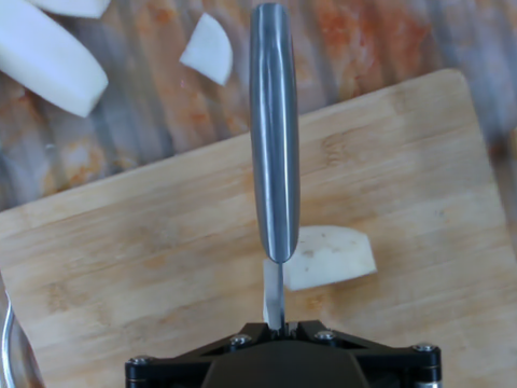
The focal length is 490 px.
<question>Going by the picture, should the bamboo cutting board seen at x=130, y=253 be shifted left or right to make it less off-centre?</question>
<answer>right</answer>
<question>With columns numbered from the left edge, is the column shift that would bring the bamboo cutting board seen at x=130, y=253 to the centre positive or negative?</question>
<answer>positive</answer>
